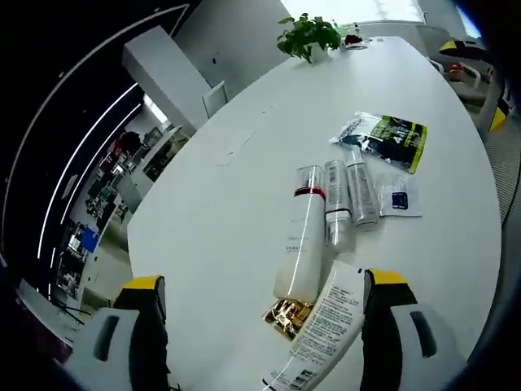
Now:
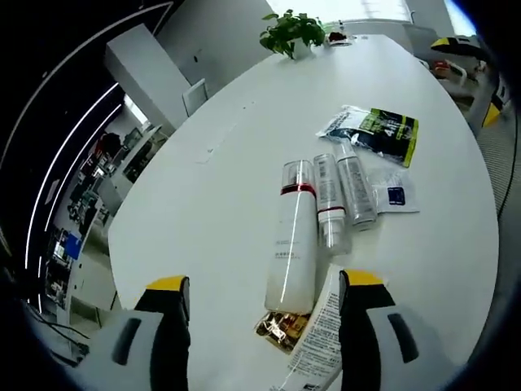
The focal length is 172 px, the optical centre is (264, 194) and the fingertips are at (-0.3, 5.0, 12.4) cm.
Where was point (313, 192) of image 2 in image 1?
[322, 195]
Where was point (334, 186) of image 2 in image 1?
[341, 190]
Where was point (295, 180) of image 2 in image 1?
[307, 183]
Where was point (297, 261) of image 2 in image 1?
[306, 255]
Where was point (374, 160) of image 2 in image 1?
[381, 166]
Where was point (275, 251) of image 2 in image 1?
[286, 245]
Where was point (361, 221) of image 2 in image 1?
[363, 222]
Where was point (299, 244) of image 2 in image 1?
[308, 240]
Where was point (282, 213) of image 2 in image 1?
[294, 212]
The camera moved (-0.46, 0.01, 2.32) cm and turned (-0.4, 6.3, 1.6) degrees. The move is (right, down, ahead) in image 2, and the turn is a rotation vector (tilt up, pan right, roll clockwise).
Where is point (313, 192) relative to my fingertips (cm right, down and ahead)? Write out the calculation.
Same point in image 1: (322, 195)
Lens distortion: too large to triangulate
Depth by eye: about 17.8 cm
Right of the camera = (x - centre x) * depth / focal length = (313 - 264) * 17.8 / 172 = 5.1 cm
Down from the camera = (y - centre y) * depth / focal length = (192 - 194) * 17.8 / 172 = -0.2 cm
From the fingertips = (right, down, depth) - fingertips = (5.1, -0.2, 17.8) - (-0.3, 5.0, 12.4) = (5.4, -5.2, 5.4) cm
Between the fingers? no
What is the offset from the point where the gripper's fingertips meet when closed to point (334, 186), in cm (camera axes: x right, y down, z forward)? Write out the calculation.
Same point in image 1: (341, 190)
Lens distortion: too large to triangulate
Depth by eye: about 17.1 cm
Right of the camera: about 7.4 cm
Down from the camera: about -0.8 cm
From the fingertips = (right, down, depth) - fingertips = (7.4, -0.8, 17.1) - (-0.3, 5.0, 12.4) = (7.7, -5.8, 4.7) cm
Between the fingers? no
